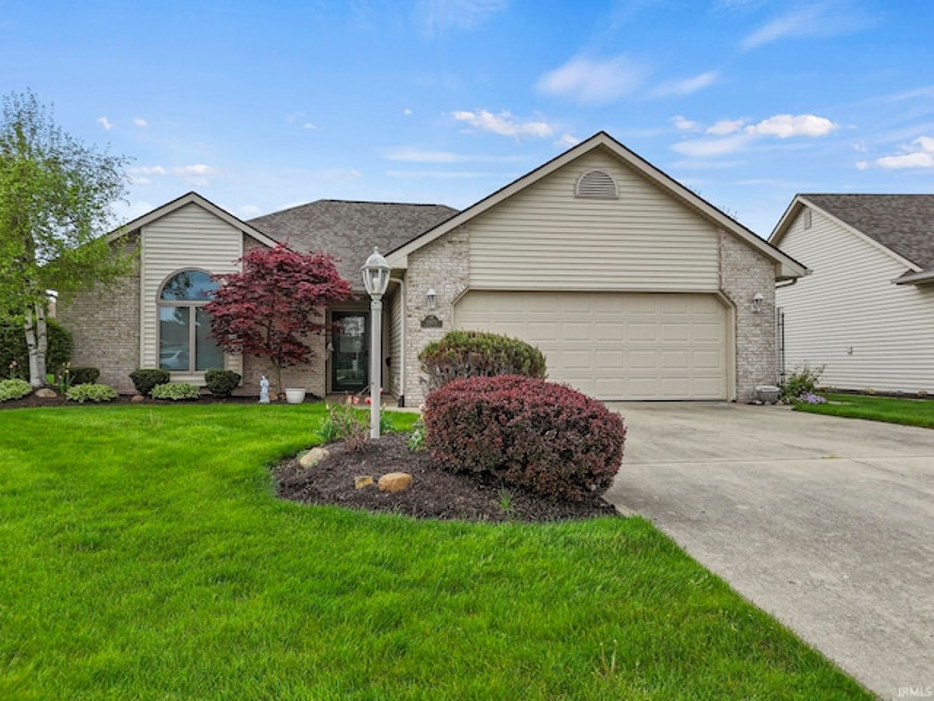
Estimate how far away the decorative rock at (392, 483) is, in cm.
441.4
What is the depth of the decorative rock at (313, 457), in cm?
529.3
